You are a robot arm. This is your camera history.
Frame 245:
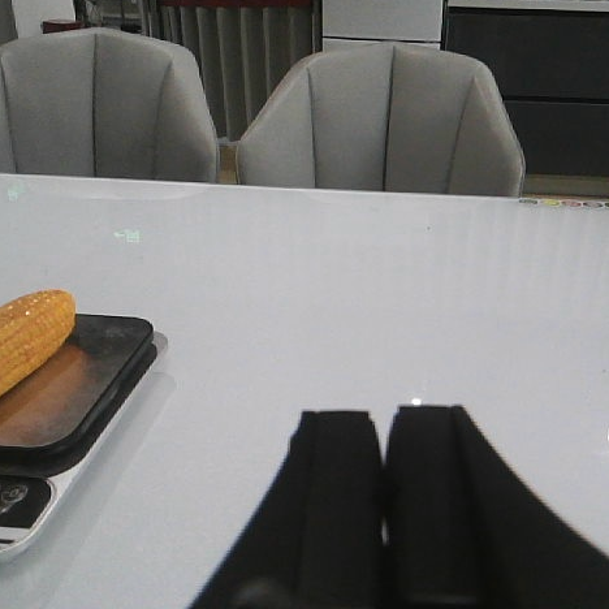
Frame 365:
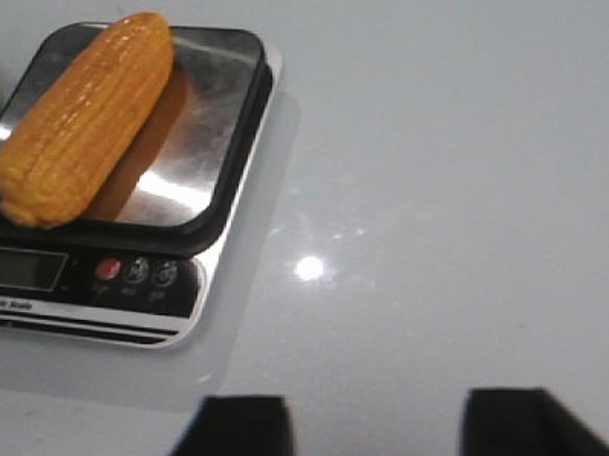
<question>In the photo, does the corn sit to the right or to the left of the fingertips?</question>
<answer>Left.</answer>
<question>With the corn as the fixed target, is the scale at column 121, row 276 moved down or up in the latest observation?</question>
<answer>Up.</answer>
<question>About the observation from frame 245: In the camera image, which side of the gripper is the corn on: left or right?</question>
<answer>Left.</answer>
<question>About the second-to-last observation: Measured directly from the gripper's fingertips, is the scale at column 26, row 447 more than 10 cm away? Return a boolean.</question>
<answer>True</answer>
